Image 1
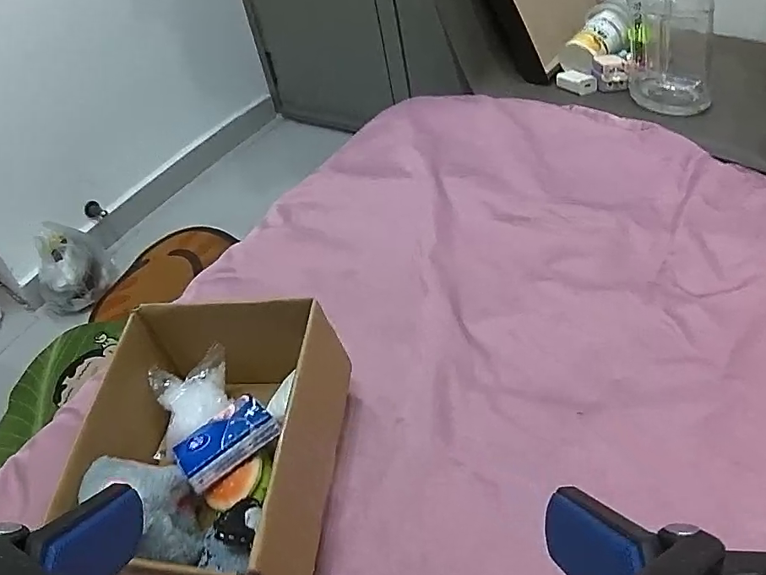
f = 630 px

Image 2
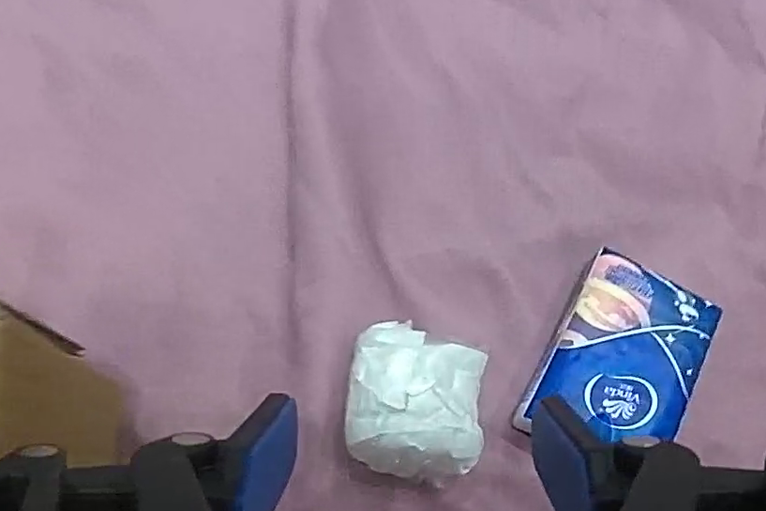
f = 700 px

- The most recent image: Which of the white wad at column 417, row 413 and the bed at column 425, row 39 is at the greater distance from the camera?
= bed
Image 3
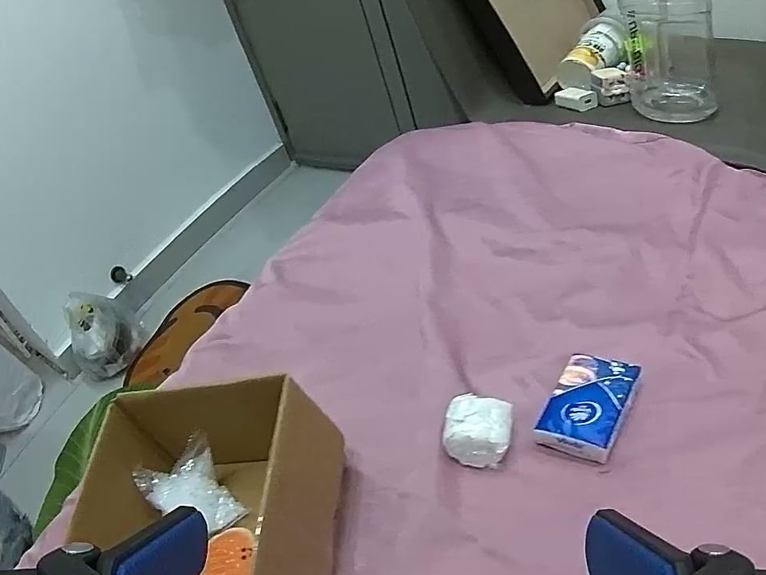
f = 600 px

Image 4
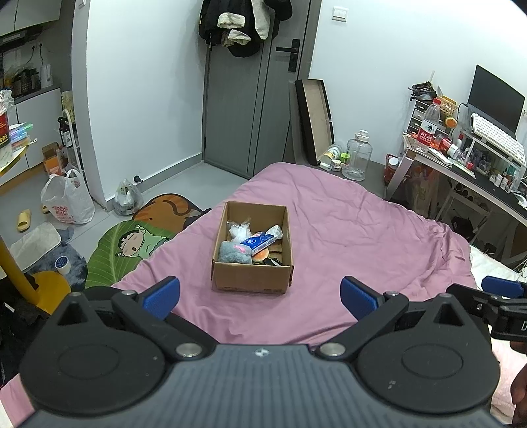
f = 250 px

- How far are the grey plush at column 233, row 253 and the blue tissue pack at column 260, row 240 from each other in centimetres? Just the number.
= 10.3
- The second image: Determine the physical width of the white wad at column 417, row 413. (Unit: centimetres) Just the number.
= 3.9
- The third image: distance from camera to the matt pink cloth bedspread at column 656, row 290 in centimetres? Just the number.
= 42.7
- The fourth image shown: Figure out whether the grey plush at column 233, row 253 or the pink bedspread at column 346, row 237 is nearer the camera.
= grey plush
